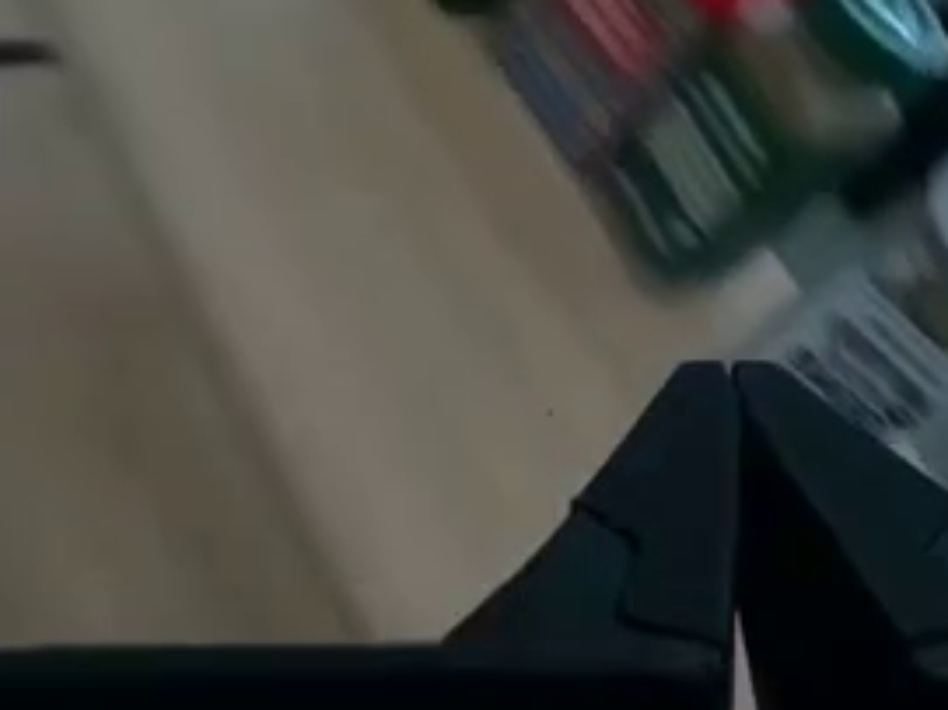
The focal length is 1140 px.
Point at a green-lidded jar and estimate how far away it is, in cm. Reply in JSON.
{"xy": [785, 106], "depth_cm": 29.7}
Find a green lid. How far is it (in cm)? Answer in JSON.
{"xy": [869, 15], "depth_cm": 28.9}
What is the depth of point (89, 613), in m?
0.344
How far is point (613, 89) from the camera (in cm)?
33.8
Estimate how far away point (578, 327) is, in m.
0.318
